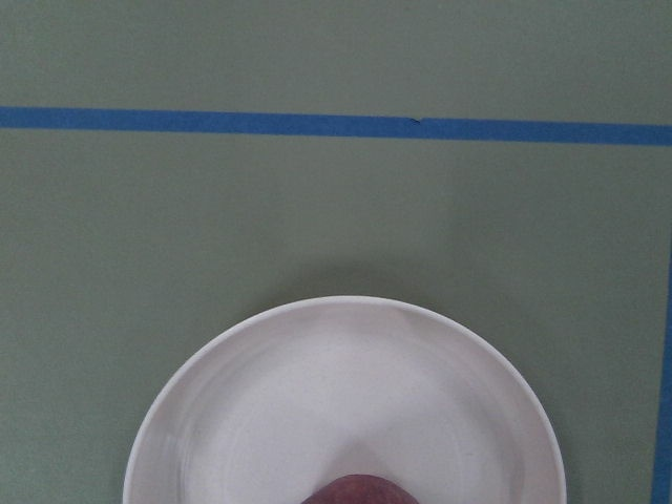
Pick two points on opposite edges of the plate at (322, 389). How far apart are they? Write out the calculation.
Physical span: about 16.4 cm
Edges: (155, 400), (537, 400)
Apparent span = 537 - 155 = 382 px
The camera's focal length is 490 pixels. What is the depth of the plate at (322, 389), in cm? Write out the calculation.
Depth = focal length * physical span / apparent span = 490 * 16.4 / 382 = 21.0 cm
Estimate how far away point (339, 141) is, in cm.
23.1
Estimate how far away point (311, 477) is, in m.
0.23
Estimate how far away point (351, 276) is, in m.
0.24
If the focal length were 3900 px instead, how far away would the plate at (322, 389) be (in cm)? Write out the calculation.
Depth = focal length * physical span / apparent span = 3900 * 16.4 / 382 = 167.4 cm
